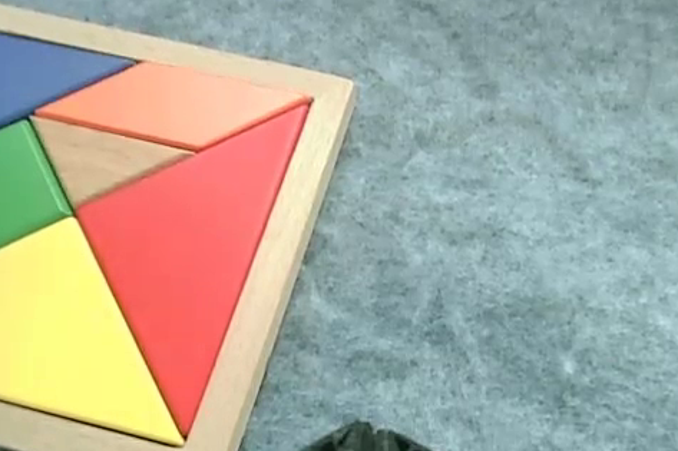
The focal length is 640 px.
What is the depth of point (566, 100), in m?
0.20
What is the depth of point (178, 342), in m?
0.15
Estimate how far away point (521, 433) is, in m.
0.16
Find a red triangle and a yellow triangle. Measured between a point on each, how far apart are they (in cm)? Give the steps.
Red triangle: pixel (175, 236), depth ≈ 16.4 cm
Yellow triangle: pixel (35, 332), depth ≈ 15.4 cm
Difference across the image ≈ 3.8 cm
Depth difference = 16.4 - 15.4 = 1.0 cm
Total distance = √(difference across the image² + depth difference²) = √(3.8² + 1.0²) = 3.9 cm
